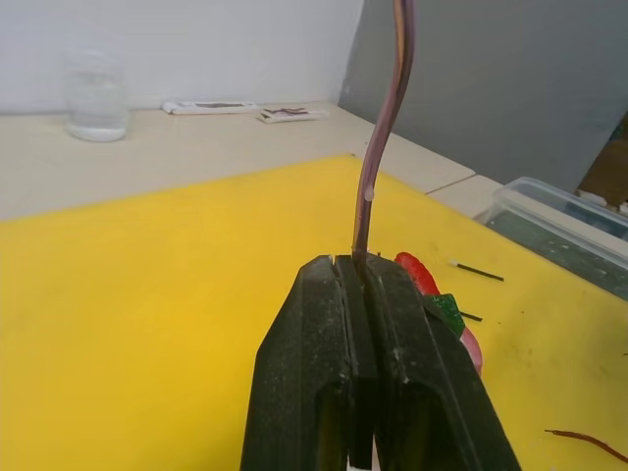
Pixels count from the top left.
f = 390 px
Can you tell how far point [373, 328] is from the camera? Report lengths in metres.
0.066 m

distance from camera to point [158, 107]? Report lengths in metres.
0.632 m

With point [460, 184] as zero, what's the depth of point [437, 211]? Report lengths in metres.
-0.153 m

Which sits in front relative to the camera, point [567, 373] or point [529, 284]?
Point [567, 373]

